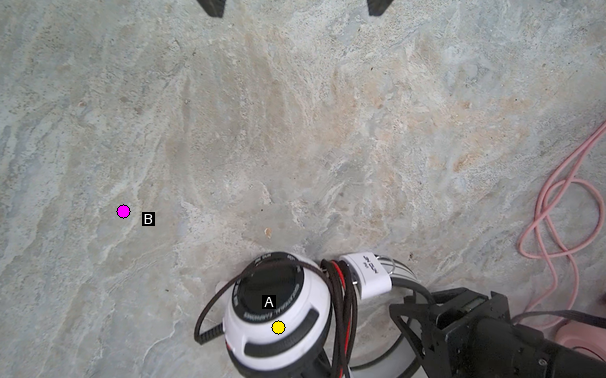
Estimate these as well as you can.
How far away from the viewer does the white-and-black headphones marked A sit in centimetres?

22.0

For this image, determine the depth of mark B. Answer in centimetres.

26.2

